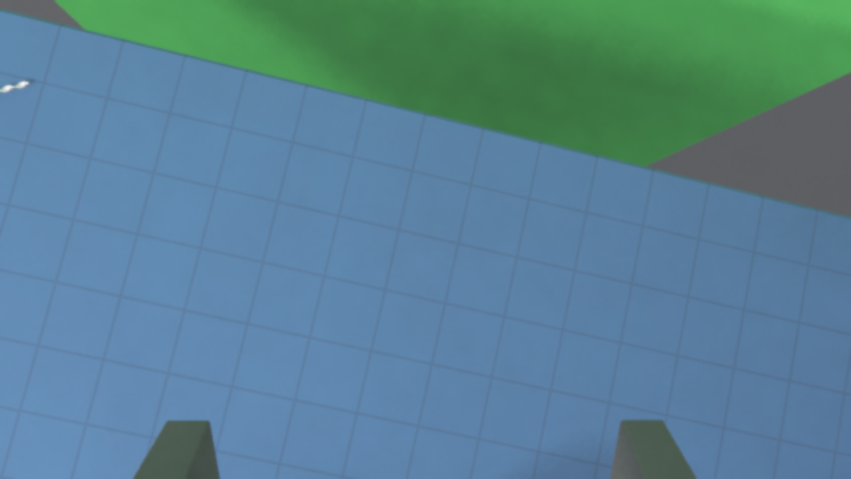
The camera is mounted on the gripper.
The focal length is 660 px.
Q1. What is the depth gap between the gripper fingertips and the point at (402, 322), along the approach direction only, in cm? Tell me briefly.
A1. The point at (402, 322): 21.2 cm.

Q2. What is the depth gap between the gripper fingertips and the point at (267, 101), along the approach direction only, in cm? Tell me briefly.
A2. The point at (267, 101): 26.8 cm.

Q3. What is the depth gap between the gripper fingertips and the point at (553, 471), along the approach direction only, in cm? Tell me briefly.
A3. The point at (553, 471): 17.6 cm.

